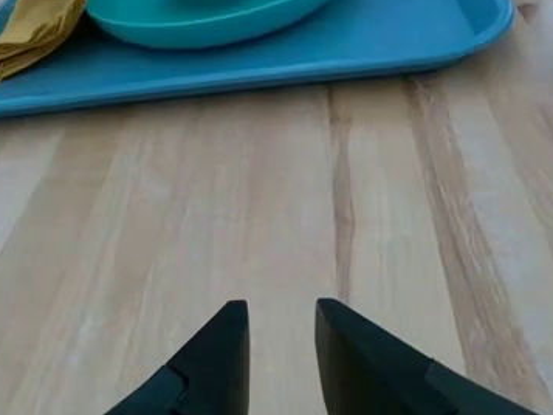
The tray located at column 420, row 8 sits 37 cm from the gripper's fingertips.
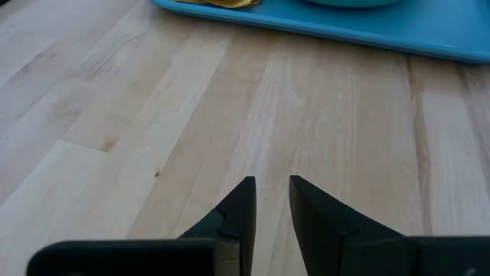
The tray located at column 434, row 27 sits 31 cm from the gripper's fingertips.
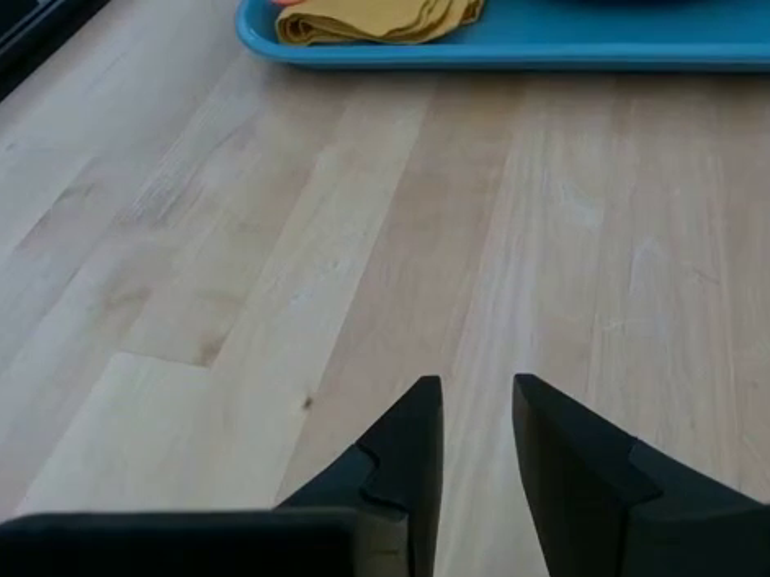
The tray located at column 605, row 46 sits 21 cm from the gripper's fingertips.
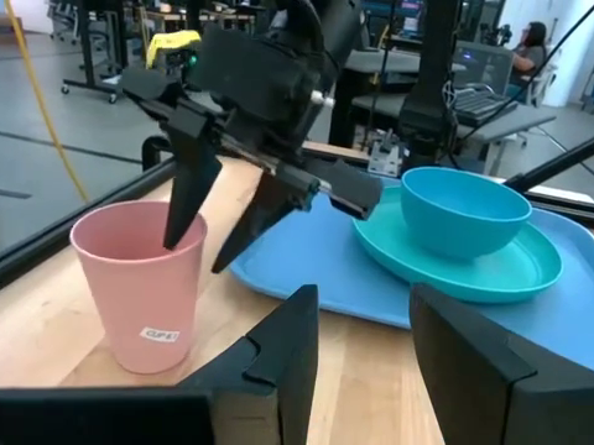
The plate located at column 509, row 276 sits 41 cm from the gripper's fingertips.
